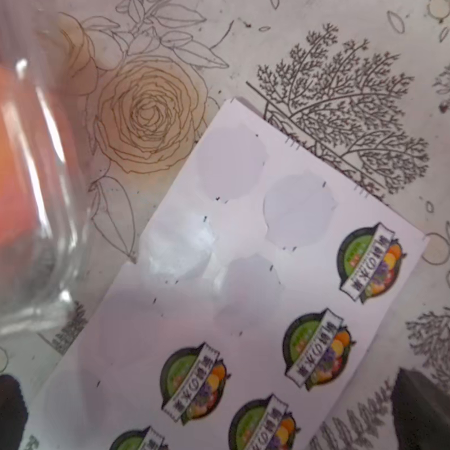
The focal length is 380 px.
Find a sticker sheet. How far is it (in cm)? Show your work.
Pixel: (196, 385)
Endpoints: (122, 270), (333, 405)
Span in pixels = √((333 - 122)² + (405 - 270)²) = 250 px
True span ≈ 7.6 cm
Distance = focal length · true span / span in pixels = 380 · 7.6 / 250 = 11.6 cm
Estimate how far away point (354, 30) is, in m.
0.126
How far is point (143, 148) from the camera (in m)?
0.129
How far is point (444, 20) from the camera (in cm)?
12.4
